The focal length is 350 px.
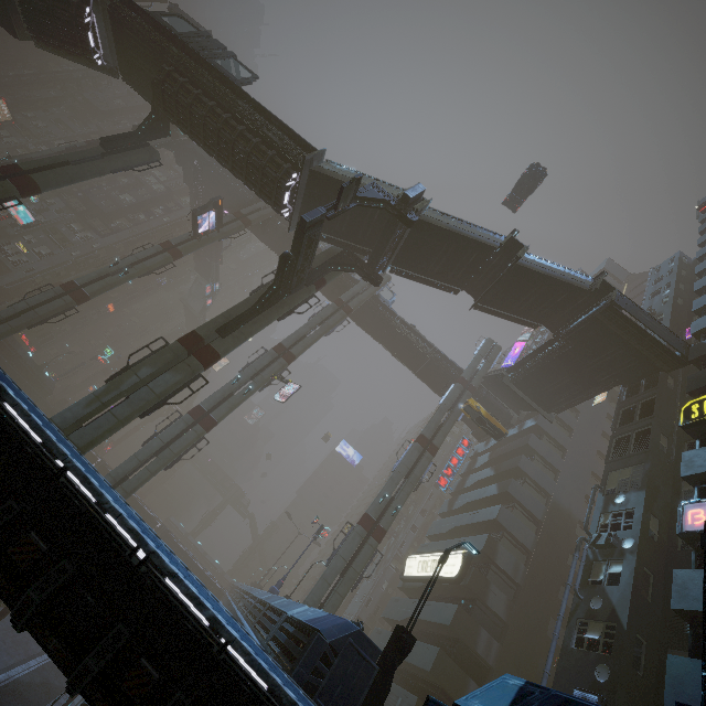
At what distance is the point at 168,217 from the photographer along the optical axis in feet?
202

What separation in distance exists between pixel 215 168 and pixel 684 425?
5166 cm

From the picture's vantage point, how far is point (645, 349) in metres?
23.3

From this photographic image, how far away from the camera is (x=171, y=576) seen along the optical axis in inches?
205

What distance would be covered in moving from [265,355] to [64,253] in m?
42.7

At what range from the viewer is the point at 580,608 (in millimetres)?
16875

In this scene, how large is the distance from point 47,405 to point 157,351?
171 ft

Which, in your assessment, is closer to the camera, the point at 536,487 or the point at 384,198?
the point at 384,198

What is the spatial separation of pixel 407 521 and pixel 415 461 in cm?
3043

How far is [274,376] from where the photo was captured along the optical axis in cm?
3112

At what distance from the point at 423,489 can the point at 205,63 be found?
61.2 m

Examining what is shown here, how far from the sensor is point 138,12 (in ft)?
75.6

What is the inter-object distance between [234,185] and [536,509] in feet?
161

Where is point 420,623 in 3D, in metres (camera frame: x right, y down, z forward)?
(5.56, 22.20, 28.94)

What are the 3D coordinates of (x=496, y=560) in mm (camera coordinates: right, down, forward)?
(11476, 16577, 28141)

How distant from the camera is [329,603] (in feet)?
78.5

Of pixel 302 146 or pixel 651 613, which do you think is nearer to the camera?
pixel 651 613

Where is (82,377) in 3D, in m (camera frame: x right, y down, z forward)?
(-55.86, 5.12, 72.81)

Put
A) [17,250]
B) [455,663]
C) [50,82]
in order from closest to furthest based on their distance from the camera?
[455,663]
[17,250]
[50,82]

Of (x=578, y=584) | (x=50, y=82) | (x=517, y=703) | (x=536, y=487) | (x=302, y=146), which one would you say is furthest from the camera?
(x=50, y=82)

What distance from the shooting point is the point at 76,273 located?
5412 cm

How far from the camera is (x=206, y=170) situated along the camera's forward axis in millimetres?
46000
